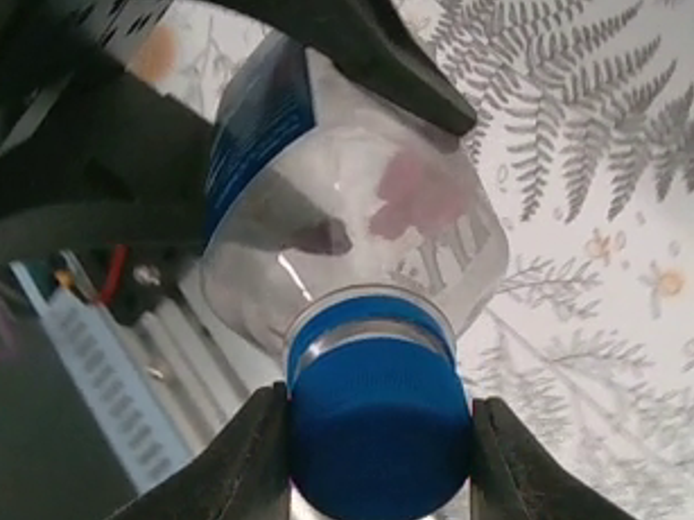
less depth (the blue cap vs the bottle):
blue cap
width of the bottle in scene (mm):
58
